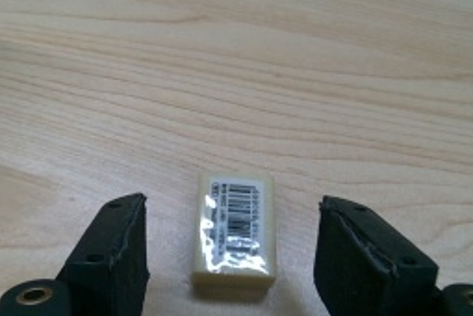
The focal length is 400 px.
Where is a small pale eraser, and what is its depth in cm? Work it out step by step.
Position in the image: (234, 233)
Edges: (233, 286), (236, 173)
Size in pixels = sqrt((236 - 233)^2 + (286 - 173)^2) = 113 px
Physical size ≈ 3.3 cm
Distance from the camera = focal length * physical size / size in pixels = 400 * 3.3 / 113 = 11.7 cm
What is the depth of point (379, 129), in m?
0.145
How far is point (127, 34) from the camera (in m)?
0.163
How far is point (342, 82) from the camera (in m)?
0.154
